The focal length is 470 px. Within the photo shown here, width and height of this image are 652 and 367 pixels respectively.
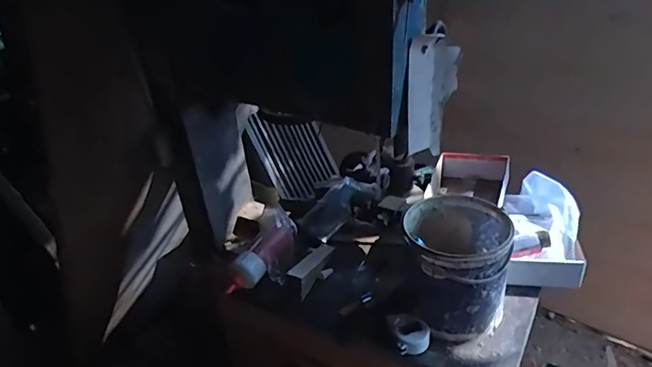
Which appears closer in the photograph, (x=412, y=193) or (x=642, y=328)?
(x=412, y=193)

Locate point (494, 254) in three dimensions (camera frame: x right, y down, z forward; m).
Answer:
(0.262, 0.110, 0.741)

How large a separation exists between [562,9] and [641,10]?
0.29 m

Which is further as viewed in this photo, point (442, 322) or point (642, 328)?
point (642, 328)

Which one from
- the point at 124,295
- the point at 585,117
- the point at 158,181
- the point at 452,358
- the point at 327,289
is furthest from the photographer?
the point at 585,117

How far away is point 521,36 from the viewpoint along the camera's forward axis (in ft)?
7.16

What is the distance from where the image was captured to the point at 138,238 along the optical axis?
1.60 meters

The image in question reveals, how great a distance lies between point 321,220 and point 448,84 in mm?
451

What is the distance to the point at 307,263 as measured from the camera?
1000 millimetres

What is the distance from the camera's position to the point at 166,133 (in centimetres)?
127.7

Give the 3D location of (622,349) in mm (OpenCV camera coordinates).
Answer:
(1141, 640, 1835)

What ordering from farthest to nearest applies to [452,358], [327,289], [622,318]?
1. [622,318]
2. [327,289]
3. [452,358]

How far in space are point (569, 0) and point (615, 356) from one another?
1.46m

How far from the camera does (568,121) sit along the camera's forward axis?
2.12 meters

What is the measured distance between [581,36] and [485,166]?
1.29 meters

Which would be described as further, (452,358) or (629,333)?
(629,333)

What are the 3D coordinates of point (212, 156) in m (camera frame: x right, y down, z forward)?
(-0.303, -0.072, 1.261)

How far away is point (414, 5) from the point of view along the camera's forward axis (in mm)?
691

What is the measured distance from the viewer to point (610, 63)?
1986mm

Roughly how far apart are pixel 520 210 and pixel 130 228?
125.4 centimetres

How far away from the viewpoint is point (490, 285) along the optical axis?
0.77 metres

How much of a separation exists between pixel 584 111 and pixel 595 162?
23.6cm

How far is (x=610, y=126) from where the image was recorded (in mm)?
2003
